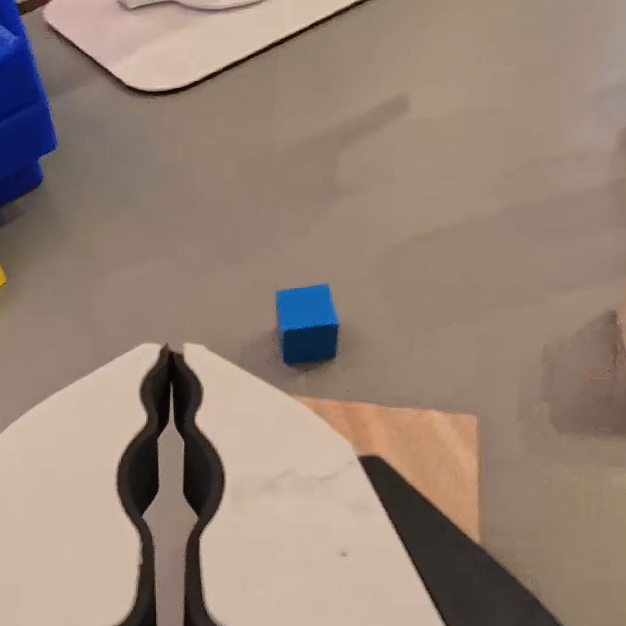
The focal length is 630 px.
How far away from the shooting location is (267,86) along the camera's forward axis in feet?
1.241

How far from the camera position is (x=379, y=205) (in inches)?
12.20

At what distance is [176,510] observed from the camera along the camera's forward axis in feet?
0.668

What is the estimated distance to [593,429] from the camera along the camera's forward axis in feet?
0.764

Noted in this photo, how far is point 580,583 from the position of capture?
197mm

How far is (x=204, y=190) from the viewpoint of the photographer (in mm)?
319

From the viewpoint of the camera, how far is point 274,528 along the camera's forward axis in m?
0.080

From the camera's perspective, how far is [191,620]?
68mm

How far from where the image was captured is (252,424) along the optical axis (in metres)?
0.100

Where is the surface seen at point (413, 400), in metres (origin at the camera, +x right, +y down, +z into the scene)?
(0.033, 0.034, 0.238)
